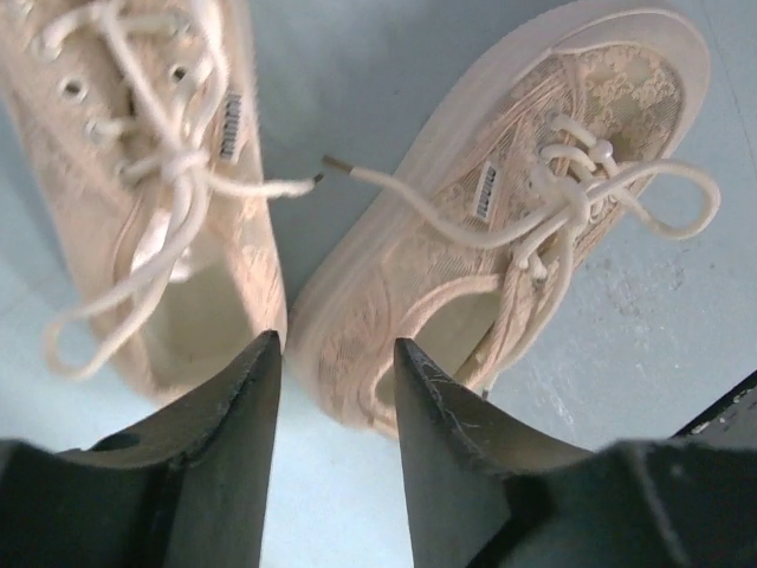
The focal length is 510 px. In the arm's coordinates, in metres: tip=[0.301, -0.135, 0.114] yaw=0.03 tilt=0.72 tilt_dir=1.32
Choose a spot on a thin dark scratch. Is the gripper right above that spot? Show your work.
Thin dark scratch: at (754, 160)
Going straight down, the gripper lands at: (283, 280)
Gap right in the image ≈ 0.294 m
Gap up in the image ≈ 0.062 m
Image right, in the arm's axes = (cos(yaw), sin(yaw)) = (cos(0.03), sin(0.03)) = (1.000, 0.030)
Image up, in the arm's axes = (-sin(yaw), cos(yaw)) = (-0.030, 1.000)
Move = gap right * image right + gap up * image up = 0.294 * (1.000, 0.030) + 0.062 * (-0.030, 1.000) = (0.292, 0.071) m
Target = tip + move = (0.301, -0.135) + (0.292, 0.071) = (0.593, -0.064) m
Length of the move = sqrt(0.292^2 + 0.071^2) = 0.301 m
Lined up (within 0.02 m)? 0.301 >= 0.02, so no
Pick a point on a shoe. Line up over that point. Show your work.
Shoe: at (549, 139)
Going straight down, the gripper lands at: (283, 280)
Gap right in the image ≈ 0.103 m
Gap up in the image ≈ 0.065 m
Image right, in the arm's axes = (cos(yaw), sin(yaw)) = (cos(0.03), sin(0.03)) = (1.000, 0.030)
Image up, in the arm's axes = (-sin(yaw), cos(yaw)) = (-0.030, 1.000)
Move = gap right * image right + gap up * image up = 0.103 * (1.000, 0.030) + 0.065 * (-0.030, 1.000) = (0.101, 0.068) m
Target = tip + move = (0.301, -0.135) + (0.101, 0.068) = (0.402, -0.067) m
Length of the move = sqrt(0.101^2 + 0.068^2) = 0.122 m
Lined up to begin with (within 0.02 m)? 0.122 >= 0.02, so no
